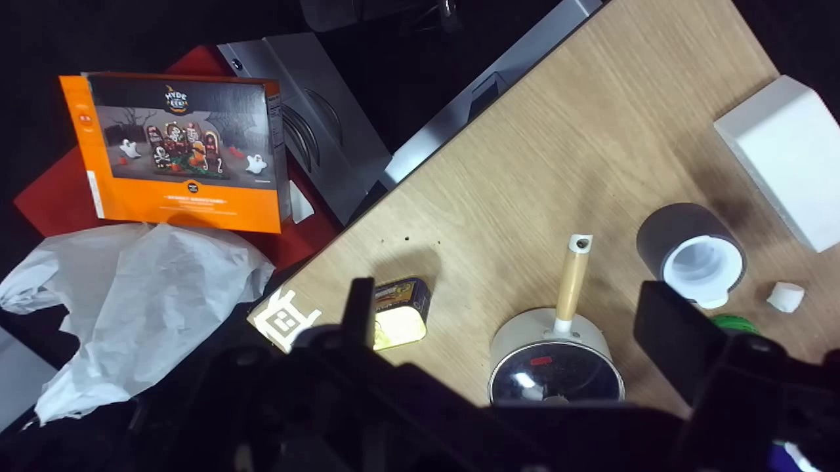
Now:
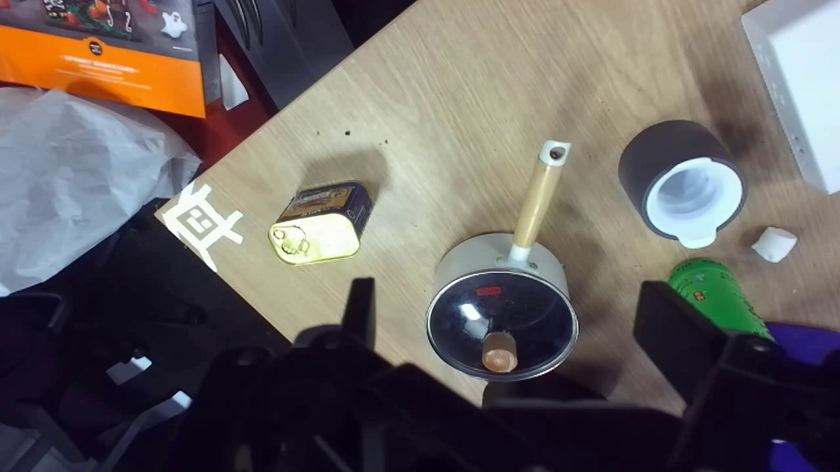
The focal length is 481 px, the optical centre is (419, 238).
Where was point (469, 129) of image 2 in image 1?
[506, 226]
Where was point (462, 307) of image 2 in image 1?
[518, 376]
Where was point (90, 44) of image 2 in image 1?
[189, 185]
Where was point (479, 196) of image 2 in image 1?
[521, 279]
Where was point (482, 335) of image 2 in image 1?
[539, 401]
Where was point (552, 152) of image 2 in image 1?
[579, 243]
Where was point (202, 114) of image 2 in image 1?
[278, 230]
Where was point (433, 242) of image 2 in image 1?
[485, 321]
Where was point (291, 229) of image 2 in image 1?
hidden
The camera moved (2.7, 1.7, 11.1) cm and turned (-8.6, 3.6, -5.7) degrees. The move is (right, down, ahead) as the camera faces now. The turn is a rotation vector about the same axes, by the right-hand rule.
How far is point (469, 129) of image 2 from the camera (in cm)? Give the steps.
Match in image 1: (506, 226)
Lens distortion: small
With the camera's turn undone = (506, 226) rotated by (8.6, -3.6, 5.7) degrees = (480, 161)
Shift in y = 161 - 129 = 32 px
Pixels from centre = 161 - 238 = -77 px
Depth = (focal length × move down - pixels from centre × move ahead) / shift = (481 × 1.7 - (-77) × 11.1) / 32 = (817.7 - (-854.7)) / 32 = 1672.4 / 32 = 52.3 cm
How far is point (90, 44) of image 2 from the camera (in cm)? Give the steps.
Match in image 1: (189, 185)
Lens distortion: small
With the camera's turn undone = (189, 185) rotated by (8.6, -3.6, 5.7) degrees = (153, 81)
Shift in x = 153 - 90 = 63 px
Pixels from centre = 153 - 419 = -266 px
Depth = (focal length × move right - pixels from centre × move ahead) / shift = (481 × 2.7 - (-266) × 11.1) / 63 = (1298.7 - (-2952.6)) / 63 = 4251.3 / 63 = 67.5 cm
